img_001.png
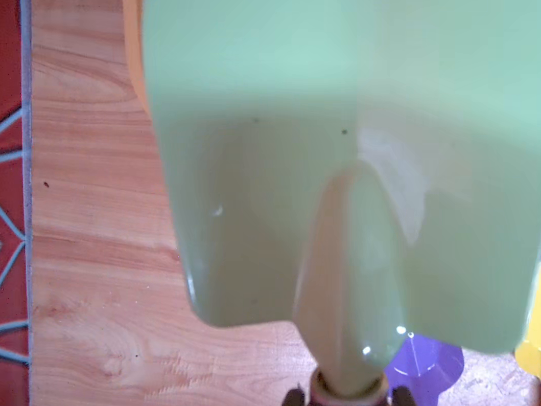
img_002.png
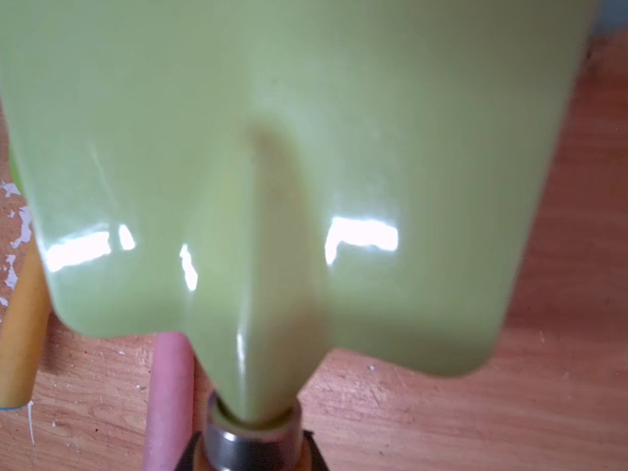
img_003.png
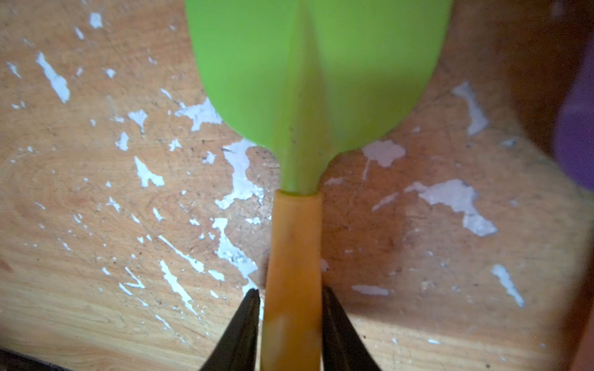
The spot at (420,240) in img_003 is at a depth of 3 inches.
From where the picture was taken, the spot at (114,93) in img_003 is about 4 inches away.
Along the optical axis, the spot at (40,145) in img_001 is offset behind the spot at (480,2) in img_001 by 10 inches.
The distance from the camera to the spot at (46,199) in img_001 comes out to 12 inches.
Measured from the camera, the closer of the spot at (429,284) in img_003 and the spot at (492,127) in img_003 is the spot at (492,127) in img_003.
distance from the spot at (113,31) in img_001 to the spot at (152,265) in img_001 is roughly 6 inches
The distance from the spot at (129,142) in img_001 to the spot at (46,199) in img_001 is 3 inches.
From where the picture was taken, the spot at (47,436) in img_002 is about 8 inches away.
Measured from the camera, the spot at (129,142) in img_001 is 11 inches away.
